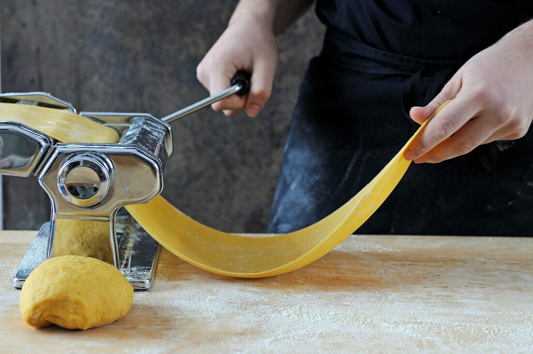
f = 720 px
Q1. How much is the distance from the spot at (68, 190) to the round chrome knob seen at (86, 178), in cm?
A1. As the crow flies, the spot at (68, 190) to the round chrome knob seen at (86, 178) is 2.3 centimetres.

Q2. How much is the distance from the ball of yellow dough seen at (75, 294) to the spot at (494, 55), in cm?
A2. As the crow flies, the ball of yellow dough seen at (75, 294) to the spot at (494, 55) is 49.8 centimetres.

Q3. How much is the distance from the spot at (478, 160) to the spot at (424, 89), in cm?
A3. As the crow flies, the spot at (478, 160) to the spot at (424, 89) is 12.6 centimetres.

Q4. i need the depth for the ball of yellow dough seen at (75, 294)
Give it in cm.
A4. The z-distance from the camera to the ball of yellow dough seen at (75, 294) is 64.5 centimetres.

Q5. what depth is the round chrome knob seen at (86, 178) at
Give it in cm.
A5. From the viewpoint of this photo, the round chrome knob seen at (86, 178) is 69.9 centimetres away.

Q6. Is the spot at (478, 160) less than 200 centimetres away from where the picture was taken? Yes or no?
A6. Yes

